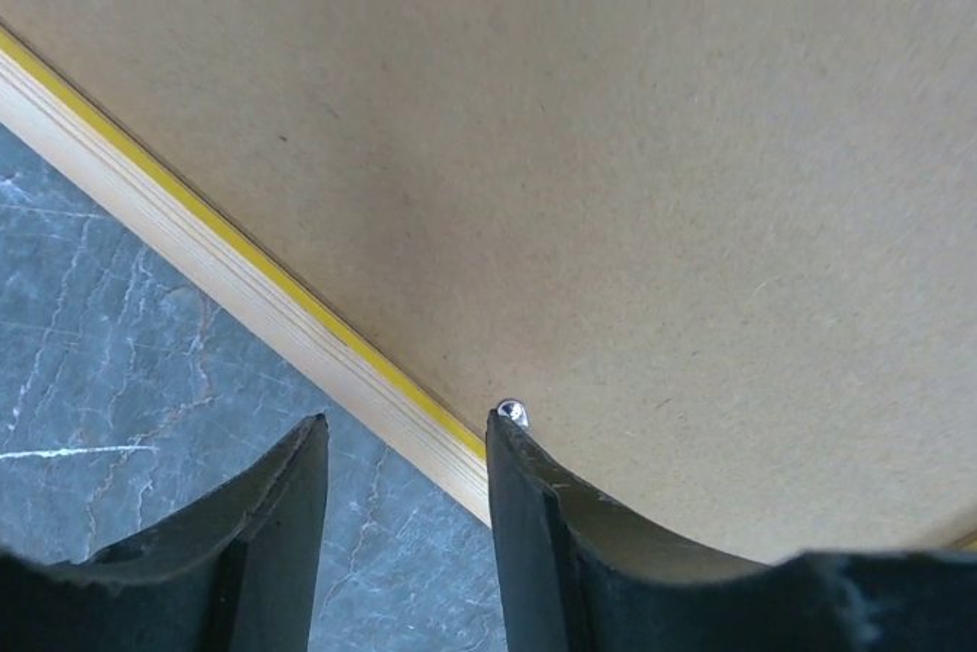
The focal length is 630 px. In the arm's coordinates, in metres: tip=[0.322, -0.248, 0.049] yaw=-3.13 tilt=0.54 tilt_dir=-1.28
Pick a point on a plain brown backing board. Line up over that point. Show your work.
Plain brown backing board: at (652, 212)
Going straight down, the gripper lands at: (430, 368)
Offset right in the image ≈ 0.058 m
Offset up in the image ≈ 0.046 m
Image right, in the arm's axes = (cos(yaw), sin(yaw)) = (cos(-3.13), sin(-3.13)) = (-1.000, -0.012)
Image up, in the arm's axes = (-sin(yaw), cos(yaw)) = (0.012, -1.000)
Move = offset right * image right + offset up * image up = 0.058 * (-1.000, -0.012) + 0.046 * (0.012, -1.000) = (-0.057, -0.047) m
New position = tip + move = (0.322, -0.248) + (-0.057, -0.047) = (0.265, -0.295) m
Length of the move = sqrt((-0.057)^2 + (-0.047)^2) = 0.074 m
Already lined up (within 0.02 m)? 0.074 >= 0.02, so no
